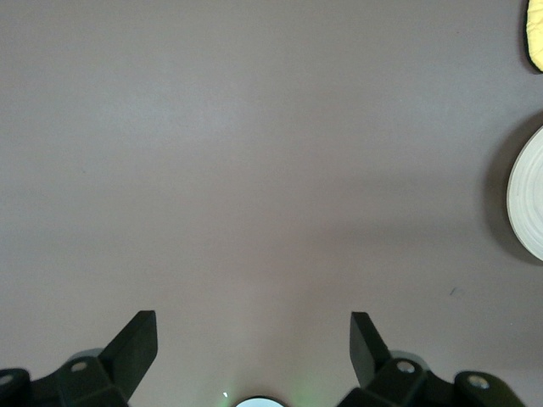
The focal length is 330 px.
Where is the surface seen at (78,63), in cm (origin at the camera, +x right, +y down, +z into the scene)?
(-35.1, -25.9, 58.5)

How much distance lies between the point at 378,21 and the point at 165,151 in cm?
43.6

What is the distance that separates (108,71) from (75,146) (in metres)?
0.153

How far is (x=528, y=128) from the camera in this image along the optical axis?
0.577m

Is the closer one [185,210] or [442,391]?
[442,391]

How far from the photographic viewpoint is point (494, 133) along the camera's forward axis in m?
0.581

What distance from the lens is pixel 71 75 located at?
589 mm

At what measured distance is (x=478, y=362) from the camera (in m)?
0.667

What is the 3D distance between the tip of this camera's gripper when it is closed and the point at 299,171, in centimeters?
46.3

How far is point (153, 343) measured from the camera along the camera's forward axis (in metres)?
0.148

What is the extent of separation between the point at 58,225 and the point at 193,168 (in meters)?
0.299

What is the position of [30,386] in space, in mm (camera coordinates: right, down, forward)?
(-76, 56, 102)

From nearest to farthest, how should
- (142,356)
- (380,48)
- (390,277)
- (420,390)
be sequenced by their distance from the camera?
(420,390) < (142,356) < (380,48) < (390,277)

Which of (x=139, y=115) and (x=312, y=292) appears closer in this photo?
(x=139, y=115)

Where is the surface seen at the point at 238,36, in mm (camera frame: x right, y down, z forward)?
(-61, -294, 565)

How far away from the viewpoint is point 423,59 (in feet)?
1.841

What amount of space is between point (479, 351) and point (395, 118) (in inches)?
19.72

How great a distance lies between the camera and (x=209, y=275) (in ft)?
2.143

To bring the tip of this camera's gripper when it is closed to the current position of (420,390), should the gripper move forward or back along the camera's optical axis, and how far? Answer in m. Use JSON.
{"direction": "back", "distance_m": 0.069}

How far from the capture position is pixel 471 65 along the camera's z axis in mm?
560

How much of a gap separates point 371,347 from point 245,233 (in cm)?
52.2

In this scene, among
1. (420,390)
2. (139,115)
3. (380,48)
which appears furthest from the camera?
(139,115)

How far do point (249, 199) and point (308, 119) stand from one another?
18.0cm

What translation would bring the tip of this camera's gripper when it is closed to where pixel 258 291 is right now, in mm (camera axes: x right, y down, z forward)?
(-21, 106, 492)

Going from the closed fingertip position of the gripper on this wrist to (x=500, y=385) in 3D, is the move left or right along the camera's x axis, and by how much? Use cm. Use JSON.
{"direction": "right", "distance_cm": 7.6}

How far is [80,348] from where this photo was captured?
699mm

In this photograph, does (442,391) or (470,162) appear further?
(470,162)
